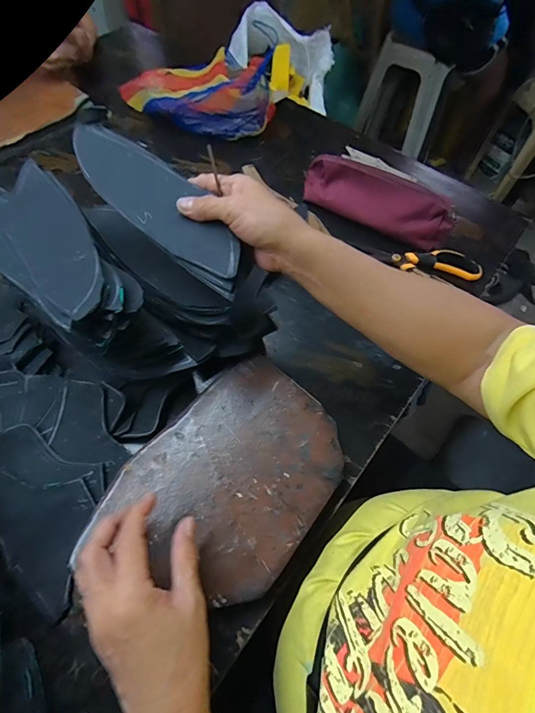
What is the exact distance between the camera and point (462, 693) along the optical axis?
0.182m

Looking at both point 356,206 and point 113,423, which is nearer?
point 113,423

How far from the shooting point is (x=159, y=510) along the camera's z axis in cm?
34.0

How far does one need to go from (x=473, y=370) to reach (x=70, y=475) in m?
0.394

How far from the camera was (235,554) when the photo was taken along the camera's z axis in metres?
0.326

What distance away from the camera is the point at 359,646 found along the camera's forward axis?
0.816ft

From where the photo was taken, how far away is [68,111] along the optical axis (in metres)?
0.625

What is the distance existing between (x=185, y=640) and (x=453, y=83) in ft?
6.913

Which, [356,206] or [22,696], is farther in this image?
[356,206]

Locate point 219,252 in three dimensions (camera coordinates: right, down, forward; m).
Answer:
(-0.044, -0.095, 0.329)

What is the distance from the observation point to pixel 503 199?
63.74 inches

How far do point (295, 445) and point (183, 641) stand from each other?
189 mm

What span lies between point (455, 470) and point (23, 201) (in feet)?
2.258

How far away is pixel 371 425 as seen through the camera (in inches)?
16.12

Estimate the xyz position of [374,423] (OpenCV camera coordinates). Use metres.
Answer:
(0.122, 0.077, 0.410)

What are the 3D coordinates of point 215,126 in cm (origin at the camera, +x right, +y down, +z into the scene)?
(-9.5, -42.1, 65.7)

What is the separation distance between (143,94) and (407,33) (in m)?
1.387

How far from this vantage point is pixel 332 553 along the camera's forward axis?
1.164 ft

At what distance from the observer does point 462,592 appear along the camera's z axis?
212mm

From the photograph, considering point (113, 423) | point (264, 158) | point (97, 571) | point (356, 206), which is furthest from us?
point (264, 158)

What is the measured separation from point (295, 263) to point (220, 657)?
0.347m

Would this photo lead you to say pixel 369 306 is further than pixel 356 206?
No

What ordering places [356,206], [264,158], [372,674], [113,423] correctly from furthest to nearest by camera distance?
[264,158]
[356,206]
[113,423]
[372,674]
